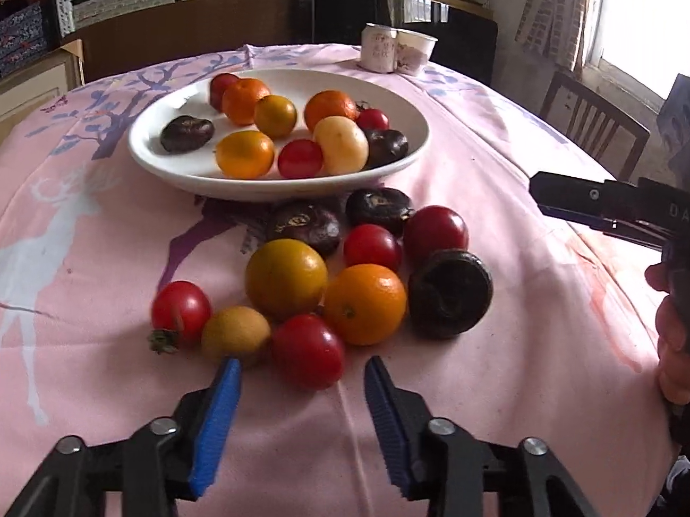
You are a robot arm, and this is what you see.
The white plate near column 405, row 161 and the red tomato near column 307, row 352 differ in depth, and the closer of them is the red tomato.
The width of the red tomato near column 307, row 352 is 3.1 cm.
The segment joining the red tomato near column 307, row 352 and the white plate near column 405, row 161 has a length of 14.3 cm.
